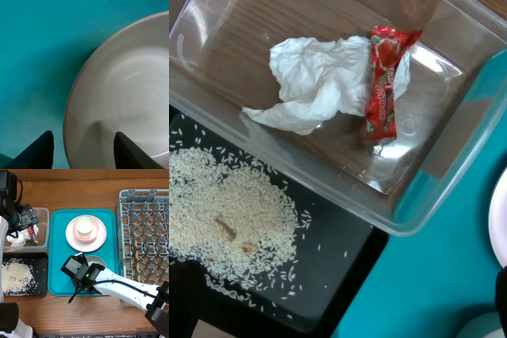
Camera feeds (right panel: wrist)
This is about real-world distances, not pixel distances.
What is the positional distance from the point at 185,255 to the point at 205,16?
0.846 ft

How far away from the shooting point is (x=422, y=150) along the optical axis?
0.328 m

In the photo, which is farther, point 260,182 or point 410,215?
point 260,182

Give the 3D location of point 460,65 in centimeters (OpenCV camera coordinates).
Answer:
(12.9, -10.9, 31.5)

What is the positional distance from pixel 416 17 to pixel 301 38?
4.62 inches

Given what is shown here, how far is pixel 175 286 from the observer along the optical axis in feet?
0.267

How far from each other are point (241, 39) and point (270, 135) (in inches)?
4.13

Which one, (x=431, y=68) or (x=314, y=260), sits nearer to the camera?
(x=431, y=68)

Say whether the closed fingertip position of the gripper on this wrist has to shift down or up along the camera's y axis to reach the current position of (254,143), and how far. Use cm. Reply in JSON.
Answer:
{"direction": "up", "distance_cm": 5.6}

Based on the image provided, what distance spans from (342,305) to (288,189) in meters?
0.147

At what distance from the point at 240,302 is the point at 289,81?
0.833 ft

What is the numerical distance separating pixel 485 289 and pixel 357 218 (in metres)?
0.173

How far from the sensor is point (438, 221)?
0.337 metres

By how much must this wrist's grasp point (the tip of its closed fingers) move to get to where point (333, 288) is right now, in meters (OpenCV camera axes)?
(-0.009, 0.104, 0.256)

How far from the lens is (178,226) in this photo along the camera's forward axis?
0.343 meters

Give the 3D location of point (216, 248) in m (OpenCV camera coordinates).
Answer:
(-0.135, 0.089, 0.346)

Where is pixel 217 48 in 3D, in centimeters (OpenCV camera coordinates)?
(-12.5, -12.5, 32.1)

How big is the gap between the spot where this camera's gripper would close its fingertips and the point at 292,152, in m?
0.221

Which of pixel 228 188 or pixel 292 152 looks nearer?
pixel 292 152

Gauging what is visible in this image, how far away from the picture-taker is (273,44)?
318mm

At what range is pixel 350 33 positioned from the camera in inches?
12.30

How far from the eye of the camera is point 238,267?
1.144 ft

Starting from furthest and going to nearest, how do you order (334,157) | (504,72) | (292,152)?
(334,157) → (292,152) → (504,72)

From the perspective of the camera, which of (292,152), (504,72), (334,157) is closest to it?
(504,72)

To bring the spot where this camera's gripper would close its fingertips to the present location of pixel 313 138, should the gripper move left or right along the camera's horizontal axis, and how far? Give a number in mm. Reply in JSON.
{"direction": "left", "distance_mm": 30}

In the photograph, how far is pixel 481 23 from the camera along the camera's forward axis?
0.743 feet

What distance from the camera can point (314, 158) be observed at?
32.3 cm
